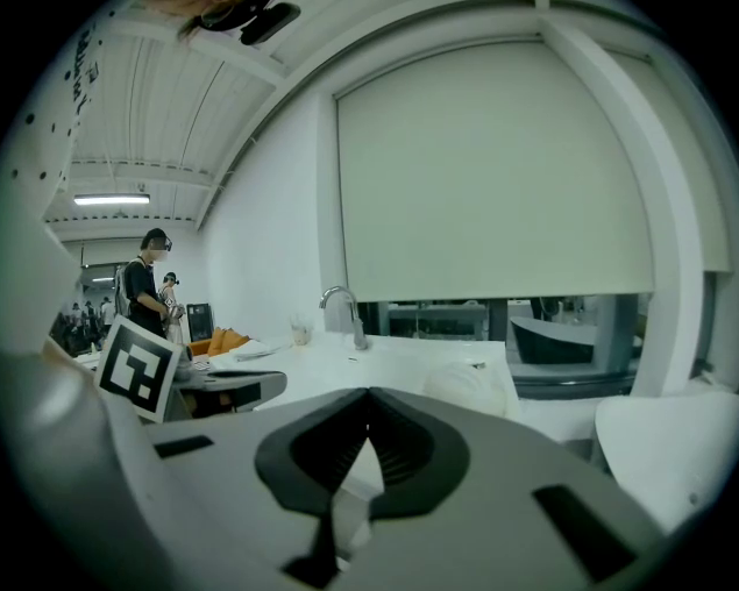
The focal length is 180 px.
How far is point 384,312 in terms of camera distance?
4.554 feet

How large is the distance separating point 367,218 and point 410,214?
9.39 inches

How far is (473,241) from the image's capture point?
2.096 feet

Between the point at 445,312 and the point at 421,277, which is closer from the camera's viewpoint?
the point at 421,277

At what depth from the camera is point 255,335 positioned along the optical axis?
1.340 metres

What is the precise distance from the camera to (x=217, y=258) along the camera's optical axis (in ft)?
6.287

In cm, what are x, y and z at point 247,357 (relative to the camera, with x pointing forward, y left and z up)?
(63.5, 52.0, -26.3)

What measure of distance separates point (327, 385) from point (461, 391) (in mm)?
421

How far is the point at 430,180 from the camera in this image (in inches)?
27.46

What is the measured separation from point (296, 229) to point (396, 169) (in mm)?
634

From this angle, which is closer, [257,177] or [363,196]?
[363,196]

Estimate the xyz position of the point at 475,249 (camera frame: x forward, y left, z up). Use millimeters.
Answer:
(638, -430, 188)

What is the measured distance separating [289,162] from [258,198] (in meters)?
0.432

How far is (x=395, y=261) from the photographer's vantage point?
83.1 centimetres

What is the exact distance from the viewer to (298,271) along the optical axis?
37.10 inches

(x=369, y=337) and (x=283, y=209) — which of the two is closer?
(x=369, y=337)

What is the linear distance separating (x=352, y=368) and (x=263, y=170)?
5.292ft

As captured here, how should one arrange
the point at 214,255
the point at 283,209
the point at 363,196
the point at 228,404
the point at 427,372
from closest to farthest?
the point at 228,404
the point at 427,372
the point at 363,196
the point at 283,209
the point at 214,255

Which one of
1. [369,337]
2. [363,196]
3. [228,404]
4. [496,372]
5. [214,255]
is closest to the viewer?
[228,404]

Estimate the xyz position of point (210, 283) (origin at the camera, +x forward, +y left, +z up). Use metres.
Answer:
(2.242, 2.549, 0.203)

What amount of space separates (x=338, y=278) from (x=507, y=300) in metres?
0.837

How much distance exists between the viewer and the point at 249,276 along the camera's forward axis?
130.7cm

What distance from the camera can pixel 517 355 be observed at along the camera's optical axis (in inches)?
43.30
